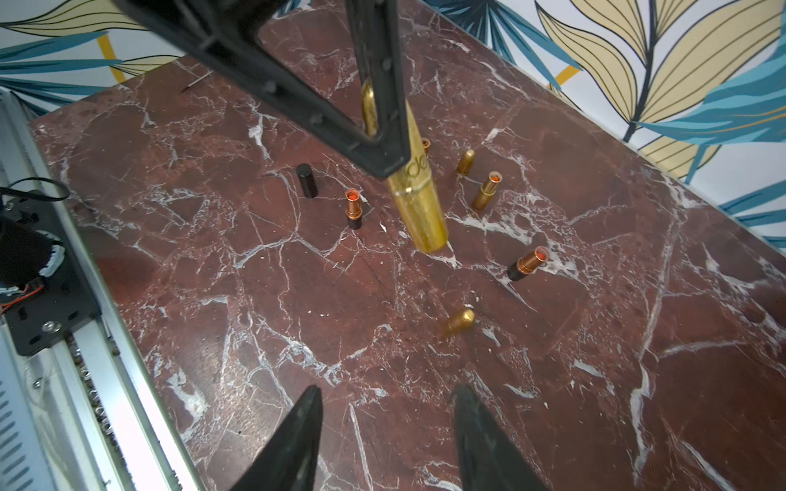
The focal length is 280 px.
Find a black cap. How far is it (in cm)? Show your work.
Pixel: (304, 172)
Edges: (301, 163), (311, 198)
Span in pixels = √((311 - 301)² + (198 - 163)²) = 36 px
Real span ≈ 4.6 cm
Distance = focal length × real span / span in pixels = 280 × 4.6 / 36 = 35.8 cm
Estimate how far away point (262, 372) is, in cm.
29.7
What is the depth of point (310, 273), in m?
0.345
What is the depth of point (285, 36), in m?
0.527
